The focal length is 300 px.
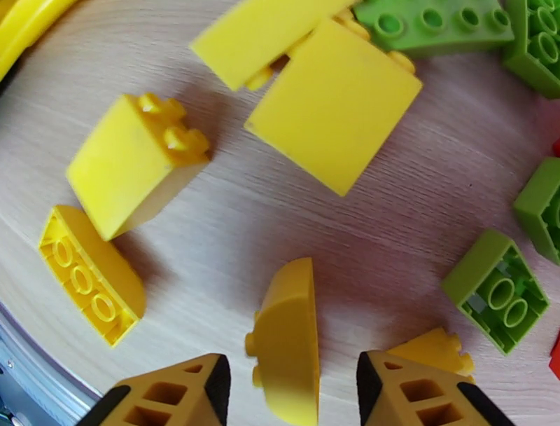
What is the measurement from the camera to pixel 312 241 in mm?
110

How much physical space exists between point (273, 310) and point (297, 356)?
1.9cm

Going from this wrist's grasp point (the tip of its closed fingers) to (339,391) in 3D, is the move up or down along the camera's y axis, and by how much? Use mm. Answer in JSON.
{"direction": "down", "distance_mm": 36}

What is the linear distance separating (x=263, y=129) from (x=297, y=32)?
29mm

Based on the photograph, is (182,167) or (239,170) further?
(239,170)

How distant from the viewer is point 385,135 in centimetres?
7.0

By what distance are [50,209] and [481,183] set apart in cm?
21.4

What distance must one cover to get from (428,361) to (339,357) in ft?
0.134

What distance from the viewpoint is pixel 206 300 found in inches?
4.77

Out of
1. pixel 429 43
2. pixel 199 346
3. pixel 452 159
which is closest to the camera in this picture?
pixel 429 43

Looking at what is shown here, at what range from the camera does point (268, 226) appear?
11.0 centimetres

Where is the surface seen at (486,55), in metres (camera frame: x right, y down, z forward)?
(0.082, -0.069, 0.084)

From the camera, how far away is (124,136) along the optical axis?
0.077m

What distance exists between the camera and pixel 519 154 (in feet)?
0.300

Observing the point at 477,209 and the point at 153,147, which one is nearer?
the point at 153,147

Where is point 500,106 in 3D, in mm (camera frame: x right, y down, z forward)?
(87, -47, 88)

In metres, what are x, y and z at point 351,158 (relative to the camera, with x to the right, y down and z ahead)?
(0.016, -0.015, 0.072)

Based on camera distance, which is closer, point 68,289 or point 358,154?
point 358,154

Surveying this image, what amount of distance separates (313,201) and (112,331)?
0.108m

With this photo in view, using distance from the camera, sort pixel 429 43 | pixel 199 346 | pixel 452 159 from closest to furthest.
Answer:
1. pixel 429 43
2. pixel 452 159
3. pixel 199 346

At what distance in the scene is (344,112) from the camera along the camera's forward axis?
2.73 inches

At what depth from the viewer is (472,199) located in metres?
0.099

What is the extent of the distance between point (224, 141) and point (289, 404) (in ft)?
0.330

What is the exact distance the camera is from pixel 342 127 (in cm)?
7.0

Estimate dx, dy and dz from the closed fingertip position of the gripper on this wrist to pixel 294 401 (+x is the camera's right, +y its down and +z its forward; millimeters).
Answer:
(0, 16, 2)

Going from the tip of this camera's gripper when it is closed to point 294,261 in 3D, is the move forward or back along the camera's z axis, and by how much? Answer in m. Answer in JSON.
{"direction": "forward", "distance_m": 0.021}

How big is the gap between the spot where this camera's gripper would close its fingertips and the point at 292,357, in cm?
0.6
